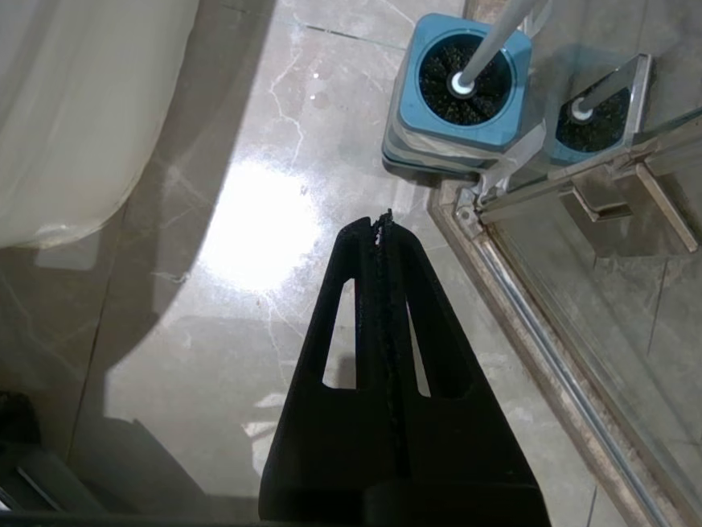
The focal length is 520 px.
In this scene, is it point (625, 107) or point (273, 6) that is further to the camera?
point (273, 6)

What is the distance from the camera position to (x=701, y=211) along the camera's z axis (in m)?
0.27

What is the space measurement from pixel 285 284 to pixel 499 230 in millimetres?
237

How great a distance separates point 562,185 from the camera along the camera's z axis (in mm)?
357

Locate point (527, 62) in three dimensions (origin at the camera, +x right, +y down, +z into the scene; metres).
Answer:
(0.145, -0.166, 0.435)

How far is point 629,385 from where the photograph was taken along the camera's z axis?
0.58 m

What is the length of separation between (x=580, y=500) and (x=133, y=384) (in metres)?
0.52

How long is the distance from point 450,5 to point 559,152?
338 millimetres

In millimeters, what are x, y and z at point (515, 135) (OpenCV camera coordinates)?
(135, -106, 436)

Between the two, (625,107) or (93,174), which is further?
(93,174)

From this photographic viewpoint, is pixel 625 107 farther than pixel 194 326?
No

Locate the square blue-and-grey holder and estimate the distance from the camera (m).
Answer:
(455, 91), 0.445 m

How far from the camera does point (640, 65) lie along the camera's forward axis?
0.930 ft

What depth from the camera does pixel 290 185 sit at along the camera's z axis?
23.27 inches

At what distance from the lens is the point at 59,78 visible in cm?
35.3

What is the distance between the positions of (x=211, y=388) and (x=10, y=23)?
1.382 feet

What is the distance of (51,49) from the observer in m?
0.31

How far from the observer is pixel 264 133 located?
59.0 centimetres
